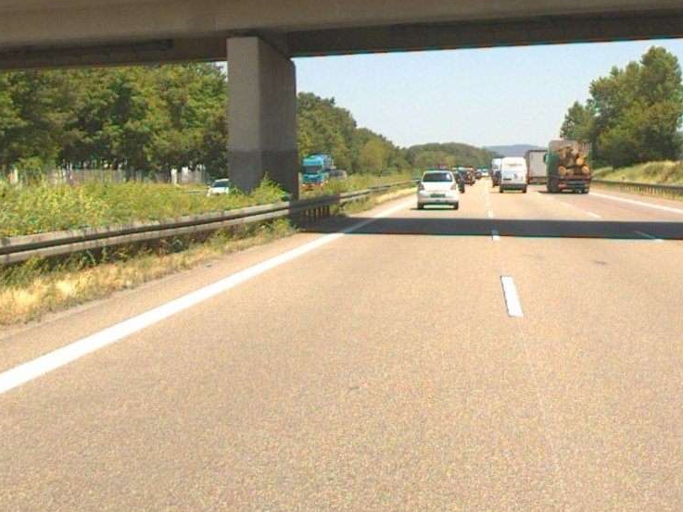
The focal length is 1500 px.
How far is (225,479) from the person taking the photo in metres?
7.68

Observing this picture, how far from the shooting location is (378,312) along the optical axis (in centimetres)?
1663

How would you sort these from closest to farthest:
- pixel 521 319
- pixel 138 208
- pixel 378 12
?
pixel 521 319, pixel 138 208, pixel 378 12

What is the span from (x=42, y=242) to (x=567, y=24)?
2709cm

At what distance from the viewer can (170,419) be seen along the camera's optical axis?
955cm

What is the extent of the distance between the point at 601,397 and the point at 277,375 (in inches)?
105

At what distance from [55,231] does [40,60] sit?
32436 millimetres

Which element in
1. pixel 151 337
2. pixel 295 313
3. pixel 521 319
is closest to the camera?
pixel 151 337

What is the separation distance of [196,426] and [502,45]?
37.3 m

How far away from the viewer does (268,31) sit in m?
41.5

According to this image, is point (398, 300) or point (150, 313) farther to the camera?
point (398, 300)

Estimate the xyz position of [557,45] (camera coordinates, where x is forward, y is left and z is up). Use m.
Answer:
(45.07, -6.59, 6.12)

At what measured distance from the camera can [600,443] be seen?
8.47 metres

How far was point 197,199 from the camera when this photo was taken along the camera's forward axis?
92.1ft

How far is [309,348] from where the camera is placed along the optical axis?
13205 mm

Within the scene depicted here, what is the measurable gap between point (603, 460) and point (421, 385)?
9.89ft

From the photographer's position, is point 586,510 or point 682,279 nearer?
point 586,510

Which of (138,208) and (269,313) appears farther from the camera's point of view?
(138,208)

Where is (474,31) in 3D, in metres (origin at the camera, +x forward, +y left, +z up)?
(44.92, -4.01, 6.50)

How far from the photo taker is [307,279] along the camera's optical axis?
71.6ft

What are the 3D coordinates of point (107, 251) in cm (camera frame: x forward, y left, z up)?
(2054, 312, 7)

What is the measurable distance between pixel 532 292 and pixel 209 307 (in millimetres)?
4320

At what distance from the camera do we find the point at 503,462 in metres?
8.02
